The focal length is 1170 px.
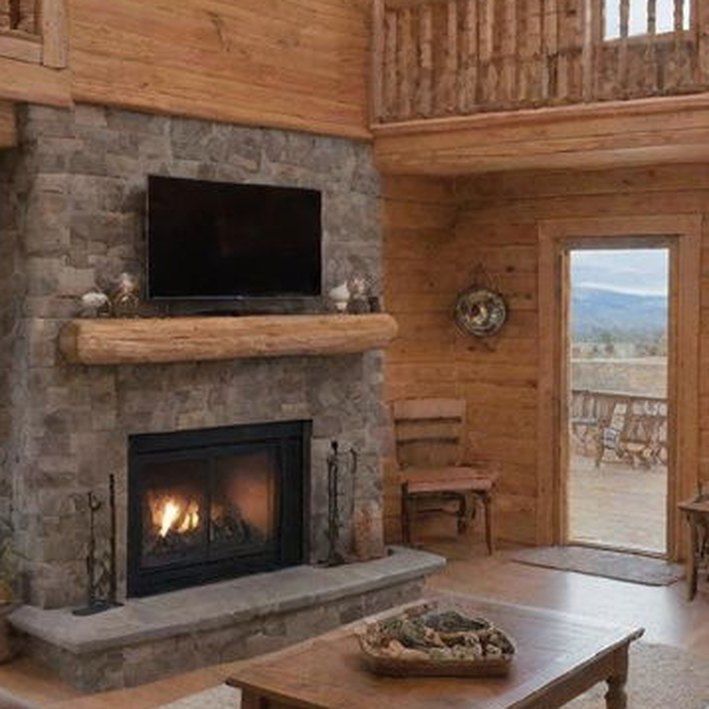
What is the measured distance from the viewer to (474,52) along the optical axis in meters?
6.40

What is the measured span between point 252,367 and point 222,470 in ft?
1.83

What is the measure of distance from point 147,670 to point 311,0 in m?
3.63

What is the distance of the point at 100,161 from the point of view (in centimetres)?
555

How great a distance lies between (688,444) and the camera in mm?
6872

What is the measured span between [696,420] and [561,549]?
1264mm

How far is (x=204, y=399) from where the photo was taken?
19.6 feet

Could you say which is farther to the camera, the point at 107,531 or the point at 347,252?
the point at 347,252

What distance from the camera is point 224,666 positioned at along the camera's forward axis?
17.5 feet

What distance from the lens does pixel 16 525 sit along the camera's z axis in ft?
18.2

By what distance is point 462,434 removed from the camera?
7.76 m

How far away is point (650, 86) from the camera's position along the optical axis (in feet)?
18.8

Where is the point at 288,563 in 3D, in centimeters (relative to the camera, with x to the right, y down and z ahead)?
(-36, 114, 639)

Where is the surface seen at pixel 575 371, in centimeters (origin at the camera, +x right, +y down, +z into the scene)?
(181, 14, 946)

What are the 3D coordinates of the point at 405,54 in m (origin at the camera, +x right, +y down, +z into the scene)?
(0.29, -1.69, 6.64)

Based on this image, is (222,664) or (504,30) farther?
(504,30)

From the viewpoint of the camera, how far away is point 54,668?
5188 mm

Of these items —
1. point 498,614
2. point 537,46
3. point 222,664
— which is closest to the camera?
point 498,614

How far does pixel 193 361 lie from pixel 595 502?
4050 millimetres

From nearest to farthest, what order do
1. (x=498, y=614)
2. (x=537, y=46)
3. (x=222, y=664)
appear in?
(x=498, y=614)
(x=222, y=664)
(x=537, y=46)

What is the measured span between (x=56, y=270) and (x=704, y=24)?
11.4ft

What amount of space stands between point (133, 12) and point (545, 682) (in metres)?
3.74
